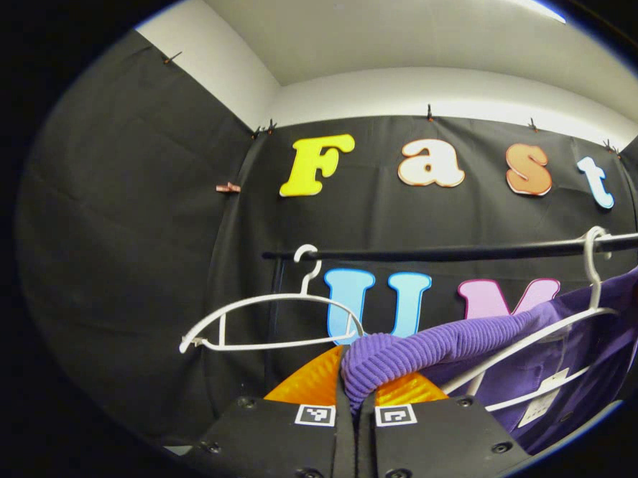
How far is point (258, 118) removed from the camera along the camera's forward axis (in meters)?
1.628

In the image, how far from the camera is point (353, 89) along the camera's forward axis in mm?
1617

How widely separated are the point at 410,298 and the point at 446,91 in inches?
69.18

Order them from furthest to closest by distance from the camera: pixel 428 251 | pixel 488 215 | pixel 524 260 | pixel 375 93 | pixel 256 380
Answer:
pixel 375 93, pixel 256 380, pixel 488 215, pixel 524 260, pixel 428 251

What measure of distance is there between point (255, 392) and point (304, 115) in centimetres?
208.4

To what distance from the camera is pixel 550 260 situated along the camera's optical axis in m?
0.426

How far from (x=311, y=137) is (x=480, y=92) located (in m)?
1.442

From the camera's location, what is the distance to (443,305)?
522 mm

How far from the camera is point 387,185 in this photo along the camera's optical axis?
29.58 inches

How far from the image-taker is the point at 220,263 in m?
0.854

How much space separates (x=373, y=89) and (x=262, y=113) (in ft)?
3.224

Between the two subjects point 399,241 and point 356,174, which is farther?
point 356,174

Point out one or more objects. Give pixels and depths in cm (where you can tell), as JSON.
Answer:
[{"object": "dark round rail", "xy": [471, 250], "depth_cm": 19.0}, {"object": "empty white plastic hanger", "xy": [270, 319]}, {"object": "paper tag", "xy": [543, 402]}, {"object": "purple garment", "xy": [457, 341]}]

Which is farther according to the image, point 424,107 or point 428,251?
point 424,107

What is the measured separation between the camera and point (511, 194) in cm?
56.0

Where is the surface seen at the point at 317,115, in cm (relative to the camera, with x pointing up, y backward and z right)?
(111.9, -160.6, -4.8)

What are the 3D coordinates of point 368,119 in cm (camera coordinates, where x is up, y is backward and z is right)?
(64.9, -93.8, 21.5)

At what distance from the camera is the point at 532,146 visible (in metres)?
0.541
